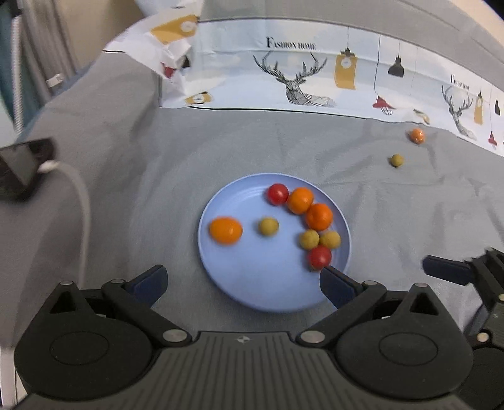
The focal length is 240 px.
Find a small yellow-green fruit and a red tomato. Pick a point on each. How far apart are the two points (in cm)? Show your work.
Small yellow-green fruit: at (269, 226), depth: about 29.8 cm
Red tomato: at (277, 194), depth: about 32.6 cm
Difference across the image: about 4.6 cm
Depth difference = 32.6 - 29.8 = 2.8 cm
Total distance = sqrt(difference across the image^2 + depth difference^2) = sqrt(4.6^2 + 2.8^2) = 5.4 cm
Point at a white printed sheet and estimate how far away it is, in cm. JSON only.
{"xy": [283, 75], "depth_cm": 54.1}
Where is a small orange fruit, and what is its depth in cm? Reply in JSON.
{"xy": [417, 136], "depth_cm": 42.5}
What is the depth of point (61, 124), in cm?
21.0
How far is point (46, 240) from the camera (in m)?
0.155
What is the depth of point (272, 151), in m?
0.407
